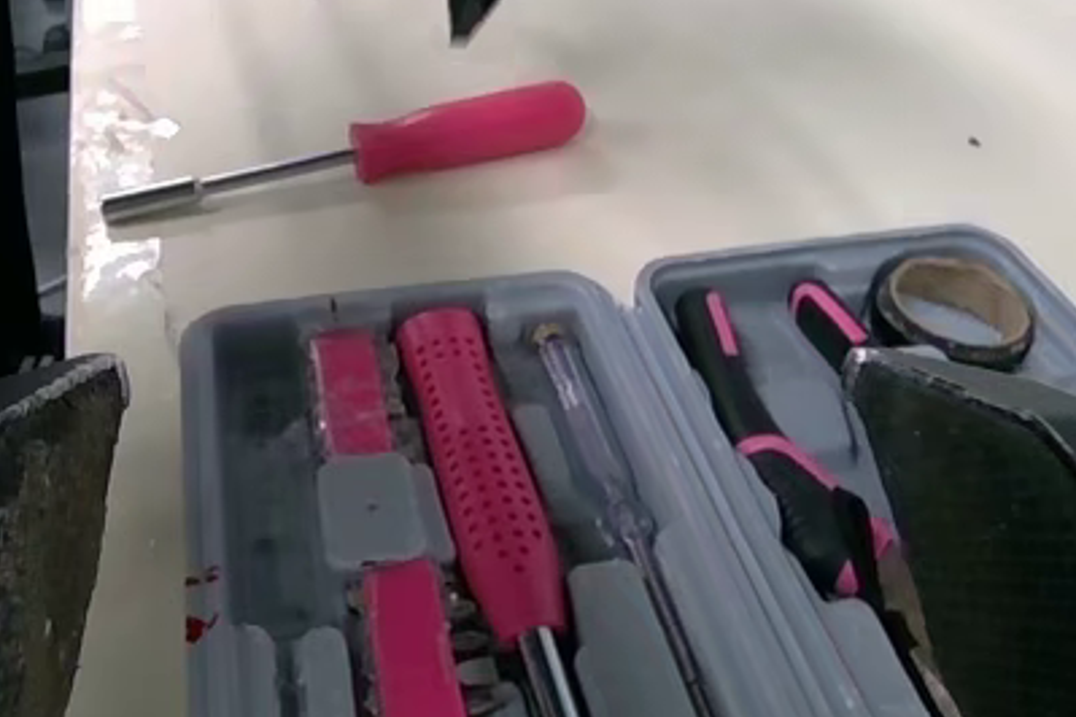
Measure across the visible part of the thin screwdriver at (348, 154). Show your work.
Actual size: about 17.2 cm
Endpoints: (99, 205), (583, 108)
Apparent size = sqrt((583 - 99)^2 + (205 - 108)^2) = 494 px
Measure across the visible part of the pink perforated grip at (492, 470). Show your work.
Actual size: about 2.1 cm
Endpoints: (441, 485), (524, 462)
Apparent size = sqrt((524 - 441)^2 + (485 - 462)^2) = 86 px
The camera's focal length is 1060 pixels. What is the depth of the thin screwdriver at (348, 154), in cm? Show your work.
Distance = focal length * actual size / apparent size = 1060 * 17.2 / 494 = 36.9 cm
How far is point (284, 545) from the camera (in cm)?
24.5
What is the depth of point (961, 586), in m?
0.083
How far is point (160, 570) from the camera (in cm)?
25.1
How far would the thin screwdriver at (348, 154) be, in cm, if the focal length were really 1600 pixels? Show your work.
Distance = focal length * actual size / apparent size = 1600 * 17.2 / 494 = 55.7 cm
